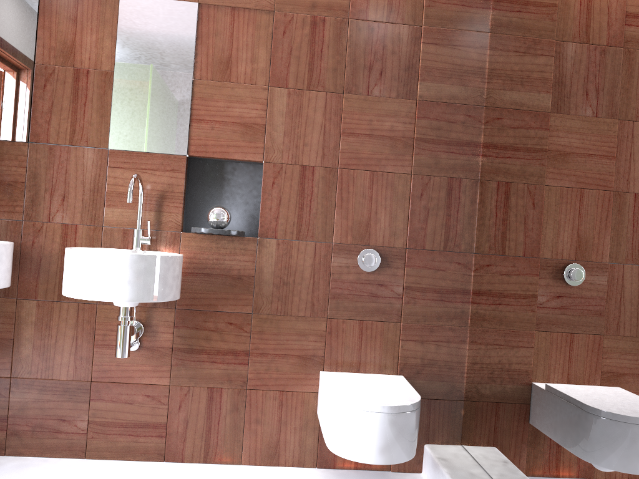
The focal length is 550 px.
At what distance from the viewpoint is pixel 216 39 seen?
7.56 ft

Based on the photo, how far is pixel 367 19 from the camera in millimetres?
2349

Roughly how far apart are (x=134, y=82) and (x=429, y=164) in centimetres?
128

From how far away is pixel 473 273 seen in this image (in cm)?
237

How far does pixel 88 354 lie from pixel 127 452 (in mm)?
434

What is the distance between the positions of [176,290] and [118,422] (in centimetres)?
68

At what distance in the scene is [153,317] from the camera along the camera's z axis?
2280 mm

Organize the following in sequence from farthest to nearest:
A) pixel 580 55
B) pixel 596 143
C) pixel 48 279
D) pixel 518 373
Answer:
1. pixel 48 279
2. pixel 518 373
3. pixel 580 55
4. pixel 596 143

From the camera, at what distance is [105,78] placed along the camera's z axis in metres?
2.26

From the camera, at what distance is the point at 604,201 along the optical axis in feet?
4.79

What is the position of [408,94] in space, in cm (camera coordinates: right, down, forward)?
(38, -62, 236)

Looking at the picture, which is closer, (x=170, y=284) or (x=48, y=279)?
(x=170, y=284)

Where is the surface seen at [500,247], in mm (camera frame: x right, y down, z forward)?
(690, 30, 2113)

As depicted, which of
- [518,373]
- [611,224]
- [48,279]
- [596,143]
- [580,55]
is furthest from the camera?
[48,279]

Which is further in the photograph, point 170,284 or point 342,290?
point 342,290

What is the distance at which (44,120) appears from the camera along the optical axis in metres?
2.24

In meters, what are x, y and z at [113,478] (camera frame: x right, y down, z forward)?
(-0.78, 0.91, 2.10)

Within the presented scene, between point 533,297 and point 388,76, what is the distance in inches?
43.8

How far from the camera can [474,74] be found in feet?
7.80

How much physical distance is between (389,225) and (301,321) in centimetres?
55

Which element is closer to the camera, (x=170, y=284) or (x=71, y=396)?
(x=170, y=284)

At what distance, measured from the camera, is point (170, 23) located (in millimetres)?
2281

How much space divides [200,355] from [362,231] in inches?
33.6
